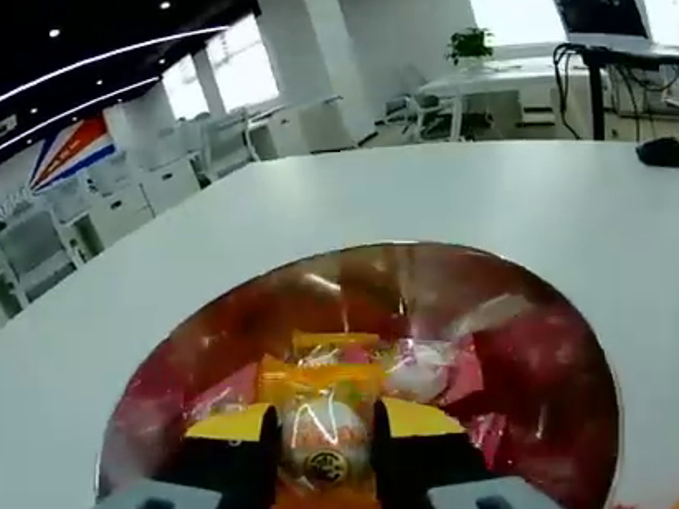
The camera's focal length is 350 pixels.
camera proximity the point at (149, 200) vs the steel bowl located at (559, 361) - The steel bowl located at (559, 361).
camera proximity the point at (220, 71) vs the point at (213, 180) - The point at (213, 180).
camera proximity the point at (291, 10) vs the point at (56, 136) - The point at (291, 10).
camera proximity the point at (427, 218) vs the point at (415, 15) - The point at (427, 218).
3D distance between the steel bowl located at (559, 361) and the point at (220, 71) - 6.37 m.
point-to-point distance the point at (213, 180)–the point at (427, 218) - 2.25 m.
